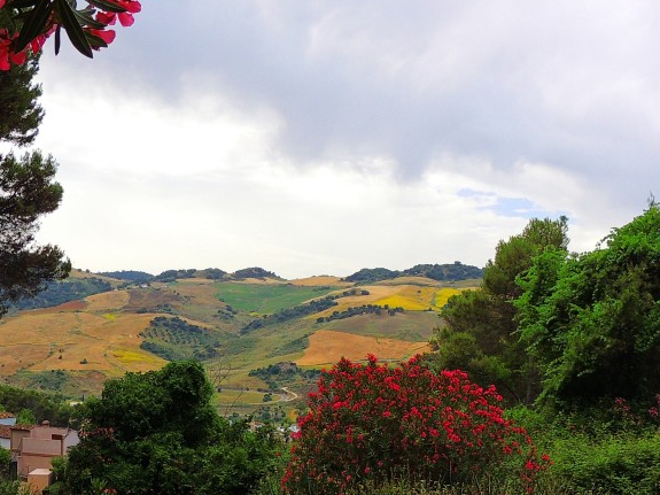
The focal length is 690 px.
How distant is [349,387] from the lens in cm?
836

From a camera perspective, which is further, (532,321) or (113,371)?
(113,371)

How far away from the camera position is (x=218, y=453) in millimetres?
11568

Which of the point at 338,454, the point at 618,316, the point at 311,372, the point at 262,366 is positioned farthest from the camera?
the point at 262,366

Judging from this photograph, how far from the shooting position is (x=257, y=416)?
1300cm

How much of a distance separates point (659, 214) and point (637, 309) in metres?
2.07

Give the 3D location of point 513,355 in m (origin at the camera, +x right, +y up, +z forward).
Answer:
(6.64, -3.96, 26.04)

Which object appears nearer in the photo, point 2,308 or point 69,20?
point 69,20

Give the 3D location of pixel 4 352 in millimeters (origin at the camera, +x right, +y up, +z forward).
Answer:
(-30211, -9687, 61175)

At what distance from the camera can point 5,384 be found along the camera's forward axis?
44.5 metres

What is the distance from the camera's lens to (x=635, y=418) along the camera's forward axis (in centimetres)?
1378

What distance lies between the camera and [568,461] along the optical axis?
941 cm

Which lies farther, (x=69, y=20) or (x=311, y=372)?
(x=311, y=372)

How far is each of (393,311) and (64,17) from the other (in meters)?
72.5

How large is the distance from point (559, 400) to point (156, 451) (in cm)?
847

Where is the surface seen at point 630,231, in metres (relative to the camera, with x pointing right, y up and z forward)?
(6.12, 0.33, 14.83)

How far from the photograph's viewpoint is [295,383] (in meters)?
42.9

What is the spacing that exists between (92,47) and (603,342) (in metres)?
14.3

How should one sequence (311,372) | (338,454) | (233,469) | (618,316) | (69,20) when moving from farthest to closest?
(311,372), (618,316), (233,469), (338,454), (69,20)

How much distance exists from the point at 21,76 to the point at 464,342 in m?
19.0

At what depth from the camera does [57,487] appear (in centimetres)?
1187

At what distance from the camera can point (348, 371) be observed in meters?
8.61

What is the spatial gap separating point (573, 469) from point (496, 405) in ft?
3.69
